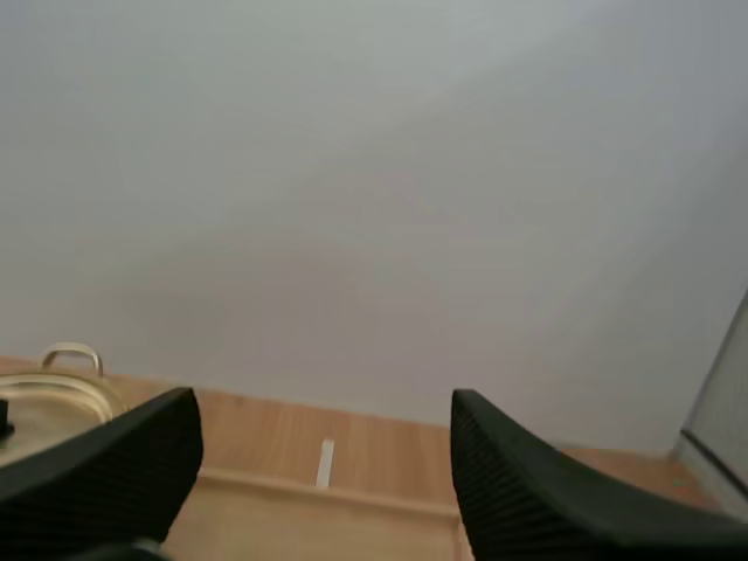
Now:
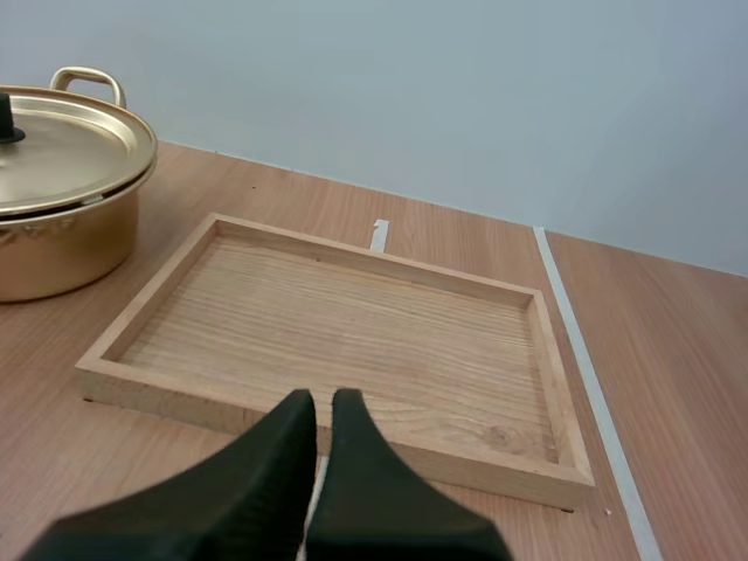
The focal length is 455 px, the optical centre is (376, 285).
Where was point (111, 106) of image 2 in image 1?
[90, 380]
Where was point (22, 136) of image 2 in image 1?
[12, 428]
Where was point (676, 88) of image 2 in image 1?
[551, 317]
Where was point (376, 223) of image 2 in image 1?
[323, 446]
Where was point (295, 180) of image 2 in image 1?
[250, 407]
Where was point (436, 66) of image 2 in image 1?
[364, 312]
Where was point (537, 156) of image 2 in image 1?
[455, 372]
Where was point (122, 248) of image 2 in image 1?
hidden
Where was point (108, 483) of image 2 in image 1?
out of view
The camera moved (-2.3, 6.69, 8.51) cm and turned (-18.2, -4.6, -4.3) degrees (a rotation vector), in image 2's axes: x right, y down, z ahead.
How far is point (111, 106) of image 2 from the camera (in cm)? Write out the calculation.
Same point in image 1: (90, 380)
Lens distortion: small
Corrected for the turn = (90, 380) rotated by (18.2, 4.6, 4.3) degrees = (140, 214)
Disparity in y = 214 − 106 = 108 px
Pixels from centre = 214 − 285 = -71 px
Depth = (focal length × move down − pixels from centre × move ahead) ÷ disparity = (455 × 6.69 − (-71) × 8.51) ÷ 108 = (3043.95 − (-604.21)) ÷ 108 = 3648.16 ÷ 108 = 33.8 cm
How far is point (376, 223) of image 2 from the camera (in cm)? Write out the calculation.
Same point in image 1: (323, 446)
Lens distortion: small
Corrected for the turn = (323, 446) rotated by (18.2, 4.6, 4.3) degrees = (356, 292)
Disparity in y = 292 − 223 = 69 px
Pixels from centre = 292 − 285 = 7 px
Depth = (focal length × move down − pixels from centre × move ahead) ÷ disparity = (455 × 6.69 − 7 × 8.51) ÷ 69 = (3043.95 − 59.57) ÷ 69 = 2984.38 ÷ 69 = 43.3 cm
